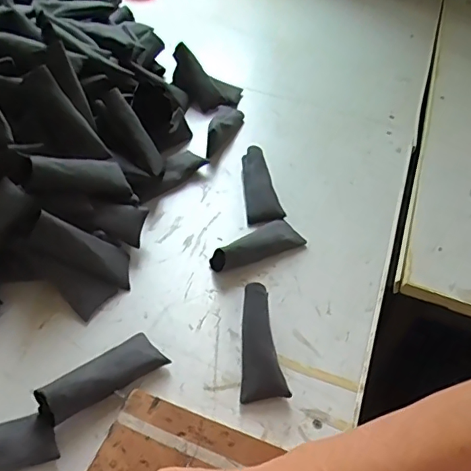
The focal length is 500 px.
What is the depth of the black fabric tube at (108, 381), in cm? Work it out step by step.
Endpoints: (39, 412), (156, 348)
Real size ≈ 10.8 cm
Size in pixels = √((156 − 39)² + (412 − 348)²) = 133 px
Distance from the camera = focal length × real size / size in pixels = 500 × 10.8 / 133 = 40.6 cm
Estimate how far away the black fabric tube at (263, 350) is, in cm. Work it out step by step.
Endpoints: (249, 283), (266, 399)
Real size ≈ 10.4 cm
Size in pixels = √((266 − 249)² + (399 − 283)²) = 117 px
Distance from the camera = focal length × real size / size in pixels = 500 × 10.4 / 117 = 44.4 cm
